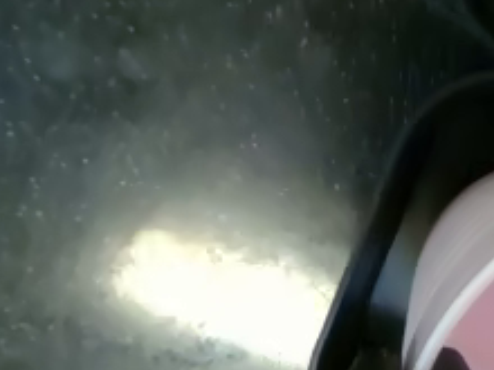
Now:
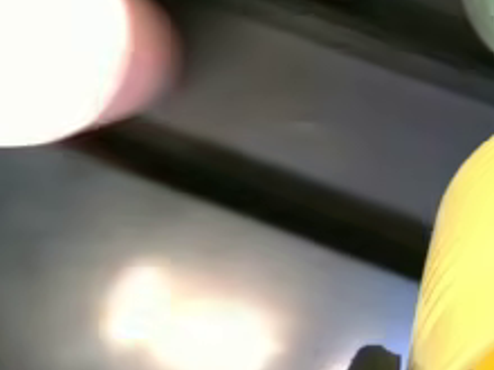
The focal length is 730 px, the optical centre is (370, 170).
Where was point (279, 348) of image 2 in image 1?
out of view
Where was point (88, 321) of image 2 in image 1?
out of view
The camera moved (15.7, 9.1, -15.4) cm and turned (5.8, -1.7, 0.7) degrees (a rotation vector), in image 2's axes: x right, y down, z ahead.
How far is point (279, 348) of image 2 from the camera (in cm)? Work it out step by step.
Same point in image 1: out of view, so can't triangulate
Depth ~ 33.3 cm
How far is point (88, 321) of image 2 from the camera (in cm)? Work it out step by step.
Same point in image 1: out of view, so can't triangulate
Depth ~ 33.9 cm
